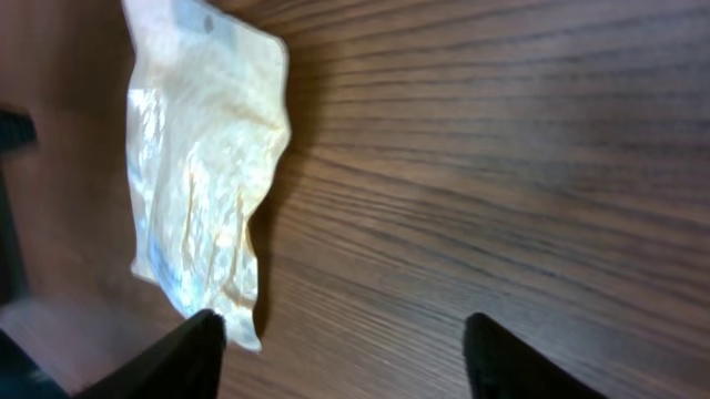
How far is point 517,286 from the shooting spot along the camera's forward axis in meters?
0.160

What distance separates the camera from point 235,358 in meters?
0.287

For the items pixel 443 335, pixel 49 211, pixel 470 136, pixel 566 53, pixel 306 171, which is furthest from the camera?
pixel 49 211

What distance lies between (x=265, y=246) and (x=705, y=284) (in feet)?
0.706

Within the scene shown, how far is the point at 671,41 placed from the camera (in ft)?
0.386

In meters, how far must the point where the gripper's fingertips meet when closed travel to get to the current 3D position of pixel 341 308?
0.127

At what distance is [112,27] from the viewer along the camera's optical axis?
0.284 metres

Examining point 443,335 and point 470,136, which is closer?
point 470,136

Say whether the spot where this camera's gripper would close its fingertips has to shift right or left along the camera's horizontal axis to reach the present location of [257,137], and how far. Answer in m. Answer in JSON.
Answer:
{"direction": "left", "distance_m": 0.052}

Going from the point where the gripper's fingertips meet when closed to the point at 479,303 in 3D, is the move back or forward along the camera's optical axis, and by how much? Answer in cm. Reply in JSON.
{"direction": "forward", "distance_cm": 7.6}

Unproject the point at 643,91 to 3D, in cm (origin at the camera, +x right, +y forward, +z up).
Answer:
(10.2, 12.4, 3.7)

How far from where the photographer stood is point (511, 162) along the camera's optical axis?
151mm

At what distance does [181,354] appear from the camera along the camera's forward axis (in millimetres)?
73

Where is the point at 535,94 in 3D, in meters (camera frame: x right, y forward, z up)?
(0.072, 0.141, 0.041)

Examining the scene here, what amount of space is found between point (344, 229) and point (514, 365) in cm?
14.3

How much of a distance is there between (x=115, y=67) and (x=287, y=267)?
22.5 centimetres

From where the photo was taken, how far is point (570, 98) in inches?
5.33

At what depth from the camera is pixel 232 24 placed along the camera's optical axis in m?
0.196

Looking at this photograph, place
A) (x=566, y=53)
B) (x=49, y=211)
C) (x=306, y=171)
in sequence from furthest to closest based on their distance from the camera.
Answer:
1. (x=49, y=211)
2. (x=306, y=171)
3. (x=566, y=53)

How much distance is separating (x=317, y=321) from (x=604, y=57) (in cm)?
20.0

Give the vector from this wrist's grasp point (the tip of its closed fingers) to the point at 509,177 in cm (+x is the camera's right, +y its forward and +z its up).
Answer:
(6.7, 5.8, 4.3)

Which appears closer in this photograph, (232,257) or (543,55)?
(543,55)

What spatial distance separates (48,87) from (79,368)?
0.374m

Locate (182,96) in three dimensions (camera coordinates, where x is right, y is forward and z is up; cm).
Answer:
(-10.4, 21.9, 6.2)

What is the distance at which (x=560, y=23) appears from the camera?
132mm

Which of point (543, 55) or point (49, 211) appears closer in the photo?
point (543, 55)

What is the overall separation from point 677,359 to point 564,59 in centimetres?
12.1
